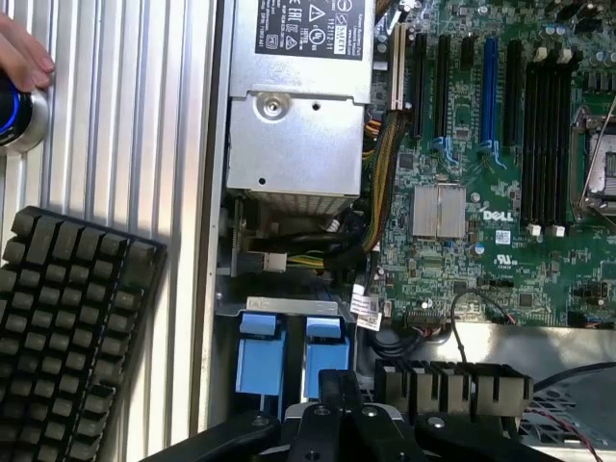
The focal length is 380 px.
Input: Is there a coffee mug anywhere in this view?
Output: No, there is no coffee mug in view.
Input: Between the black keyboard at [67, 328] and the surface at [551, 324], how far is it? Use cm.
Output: about 40.4 cm
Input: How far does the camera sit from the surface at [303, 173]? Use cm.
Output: about 17.5 cm
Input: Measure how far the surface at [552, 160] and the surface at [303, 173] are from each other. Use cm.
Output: about 25.9 cm
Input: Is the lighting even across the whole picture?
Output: No, bright patches of light fall on some areas while others are in shadow.
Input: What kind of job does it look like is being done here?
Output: Working on an opened computer
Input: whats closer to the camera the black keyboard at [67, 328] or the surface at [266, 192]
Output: the surface at [266, 192]
